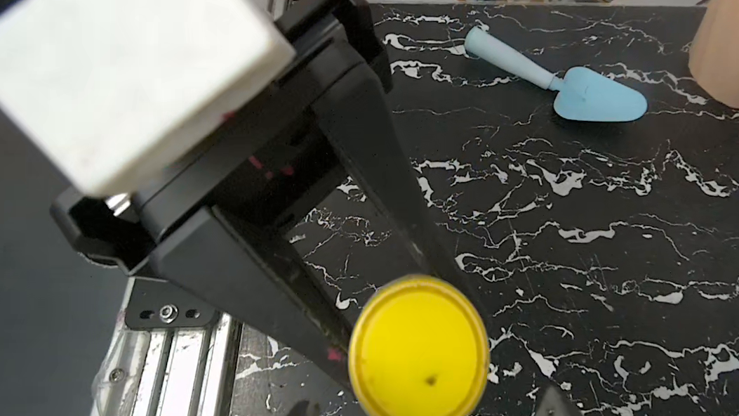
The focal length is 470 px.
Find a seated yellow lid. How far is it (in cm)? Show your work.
Position in the image: (417, 356)
Endpoints: (348, 357), (489, 357)
Apparent span = 489 − 348 = 141 px
True span ≈ 3.4 cm
Depth = focal length × true span / apparent span = 470 × 3.4 / 141 = 11.3 cm
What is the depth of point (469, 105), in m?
0.502
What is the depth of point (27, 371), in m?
0.355
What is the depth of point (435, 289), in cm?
11.7
